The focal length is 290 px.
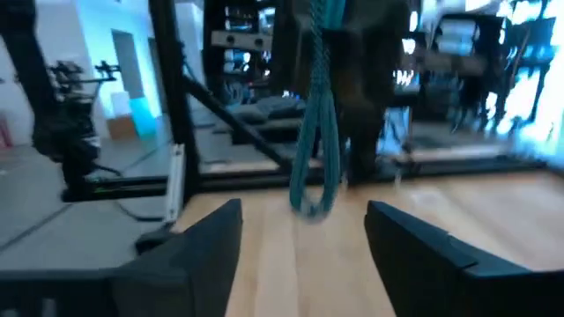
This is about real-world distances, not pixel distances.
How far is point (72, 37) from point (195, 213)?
415.5 cm

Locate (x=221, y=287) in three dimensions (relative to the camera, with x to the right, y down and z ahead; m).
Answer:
(-0.017, 0.036, 0.079)

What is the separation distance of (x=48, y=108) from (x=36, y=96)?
2.6cm

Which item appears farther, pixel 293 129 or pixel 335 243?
pixel 293 129

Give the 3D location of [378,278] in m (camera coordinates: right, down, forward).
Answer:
(0.110, 0.134, 0.321)

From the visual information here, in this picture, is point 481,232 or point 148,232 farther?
point 148,232

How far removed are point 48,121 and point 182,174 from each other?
0.841 feet

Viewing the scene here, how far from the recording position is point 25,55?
46.5 cm

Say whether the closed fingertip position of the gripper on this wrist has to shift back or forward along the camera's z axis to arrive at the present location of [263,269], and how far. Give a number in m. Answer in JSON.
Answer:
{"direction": "forward", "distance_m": 0.241}

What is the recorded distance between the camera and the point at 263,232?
0.429 meters

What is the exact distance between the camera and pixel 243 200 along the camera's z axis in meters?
0.541

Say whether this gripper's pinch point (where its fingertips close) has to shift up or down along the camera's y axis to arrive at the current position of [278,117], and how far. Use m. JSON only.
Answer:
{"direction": "up", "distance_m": 0.160}

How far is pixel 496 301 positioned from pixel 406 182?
0.549 metres

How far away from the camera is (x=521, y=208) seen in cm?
43.6

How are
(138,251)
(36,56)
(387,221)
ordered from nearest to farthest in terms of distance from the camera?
(387,221), (138,251), (36,56)

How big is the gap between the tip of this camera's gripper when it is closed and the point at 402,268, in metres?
0.039

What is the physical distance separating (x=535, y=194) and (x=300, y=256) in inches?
16.57

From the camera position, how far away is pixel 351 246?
14.97 inches

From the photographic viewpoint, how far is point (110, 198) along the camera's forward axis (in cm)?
59.0

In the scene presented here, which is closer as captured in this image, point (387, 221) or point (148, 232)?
point (387, 221)

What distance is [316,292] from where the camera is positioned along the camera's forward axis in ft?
1.010

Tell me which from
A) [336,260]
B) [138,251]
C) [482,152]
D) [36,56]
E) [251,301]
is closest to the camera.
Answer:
[251,301]

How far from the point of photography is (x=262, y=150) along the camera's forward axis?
22.47 inches

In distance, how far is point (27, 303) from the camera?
0.035 metres

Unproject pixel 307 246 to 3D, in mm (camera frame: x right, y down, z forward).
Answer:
(37, 118, 388)

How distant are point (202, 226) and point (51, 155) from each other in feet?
2.049

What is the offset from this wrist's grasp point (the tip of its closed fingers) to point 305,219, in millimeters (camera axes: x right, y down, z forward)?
(28, 77, 346)
